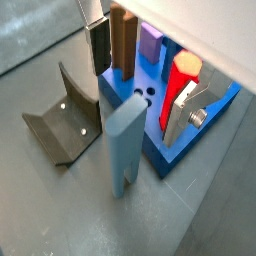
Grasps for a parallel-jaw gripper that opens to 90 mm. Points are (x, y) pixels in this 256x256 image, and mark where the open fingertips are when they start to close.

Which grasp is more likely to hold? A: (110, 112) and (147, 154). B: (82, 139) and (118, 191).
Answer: A

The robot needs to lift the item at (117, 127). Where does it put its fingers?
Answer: [[99, 120], [157, 147]]

